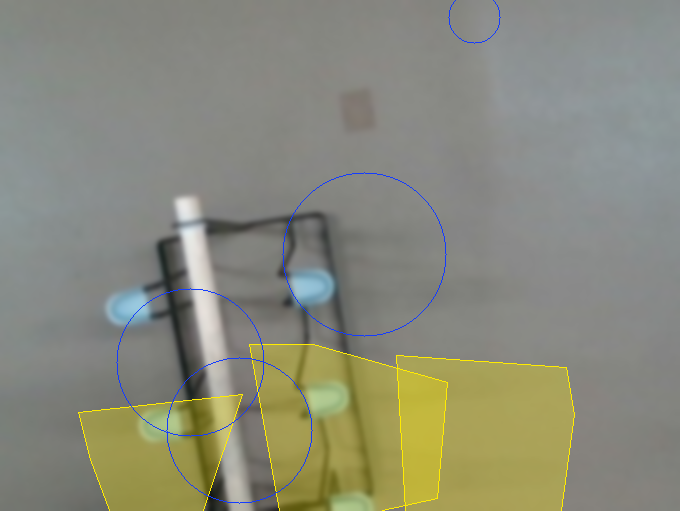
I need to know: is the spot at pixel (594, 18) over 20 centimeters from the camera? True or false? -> true
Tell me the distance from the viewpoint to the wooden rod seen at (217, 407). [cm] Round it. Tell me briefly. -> About 42 centimeters.
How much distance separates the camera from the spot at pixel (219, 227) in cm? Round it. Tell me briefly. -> About 59 centimeters from the camera.
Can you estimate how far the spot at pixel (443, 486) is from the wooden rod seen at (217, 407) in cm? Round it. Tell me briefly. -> The distance is about 25 centimeters.
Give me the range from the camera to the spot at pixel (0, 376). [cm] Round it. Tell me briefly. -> That's 61 centimeters.
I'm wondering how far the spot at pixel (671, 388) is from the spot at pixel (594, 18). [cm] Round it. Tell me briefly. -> Estimated: 29 centimeters.
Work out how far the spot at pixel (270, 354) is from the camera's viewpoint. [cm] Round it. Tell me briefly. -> Approximately 60 centimeters.
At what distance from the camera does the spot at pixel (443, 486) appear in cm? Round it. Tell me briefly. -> The camera is 59 centimeters from the spot at pixel (443, 486).
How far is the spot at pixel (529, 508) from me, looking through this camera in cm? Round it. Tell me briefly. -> 59 centimeters.
